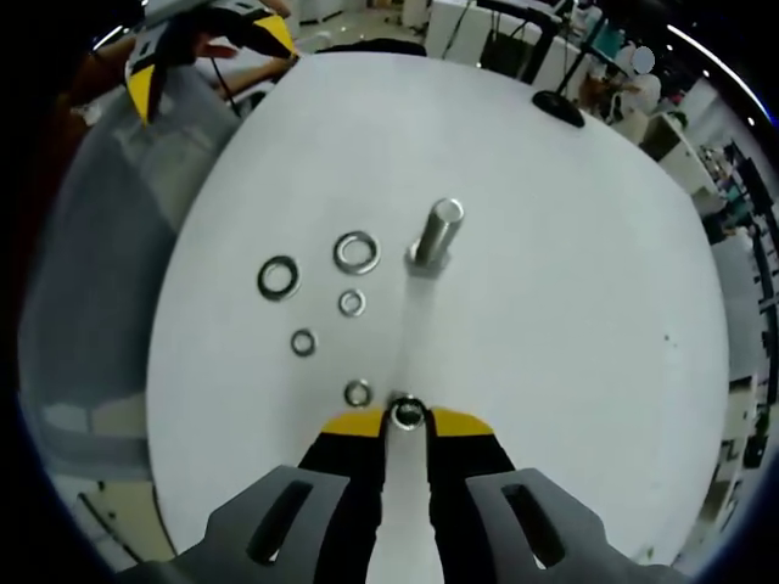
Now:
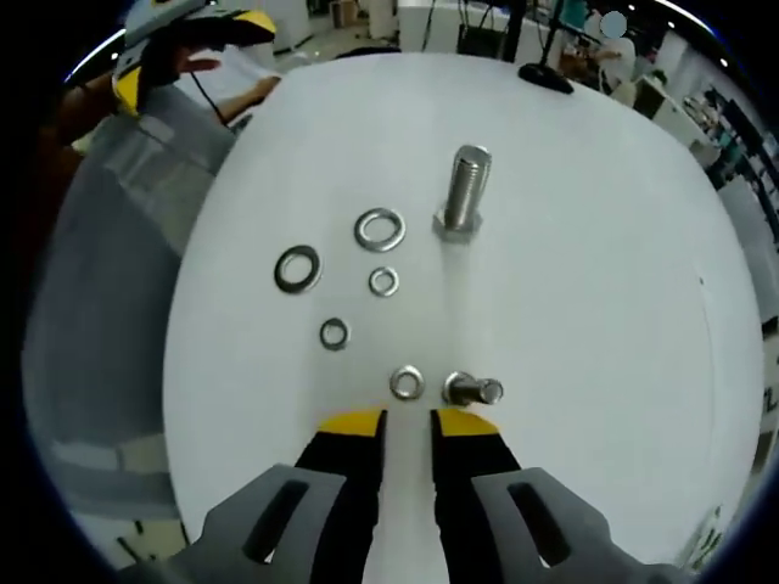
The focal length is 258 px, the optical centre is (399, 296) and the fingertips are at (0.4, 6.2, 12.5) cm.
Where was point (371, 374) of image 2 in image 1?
[330, 382]
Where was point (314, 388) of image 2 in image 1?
[283, 387]
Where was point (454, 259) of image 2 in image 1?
[420, 292]
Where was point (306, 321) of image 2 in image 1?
[281, 328]
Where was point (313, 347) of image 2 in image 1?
[285, 352]
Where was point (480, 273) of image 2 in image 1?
[440, 308]
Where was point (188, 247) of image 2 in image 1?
[181, 233]
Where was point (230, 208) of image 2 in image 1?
[224, 203]
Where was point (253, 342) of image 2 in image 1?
[234, 338]
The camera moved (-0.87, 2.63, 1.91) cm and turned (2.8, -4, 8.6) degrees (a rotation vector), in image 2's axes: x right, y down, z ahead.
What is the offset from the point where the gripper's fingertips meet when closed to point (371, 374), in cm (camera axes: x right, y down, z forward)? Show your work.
Same point in image 1: (330, 382)
Lens distortion: too large to triangulate
Depth ~ 14.0 cm
Right of the camera ~ -1.6 cm
Down from the camera ~ 4.4 cm
Offset = (right, down, depth) - fingertips = (-1.6, 4.4, 14.0) - (0.4, 6.2, 12.5) = (-2.0, -1.8, 1.5) cm
Between the fingers? maybe
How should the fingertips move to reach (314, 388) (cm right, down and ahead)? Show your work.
Same point in image 1: (283, 387)
Lens distortion: too large to triangulate
Depth ~ 13.8 cm
Right of the camera ~ -4.9 cm
Down from the camera ~ 5.4 cm
Offset = (right, down, depth) - fingertips = (-4.9, 5.4, 13.8) - (0.4, 6.2, 12.5) = (-5.3, -0.8, 1.3) cm
Between the fingers? no
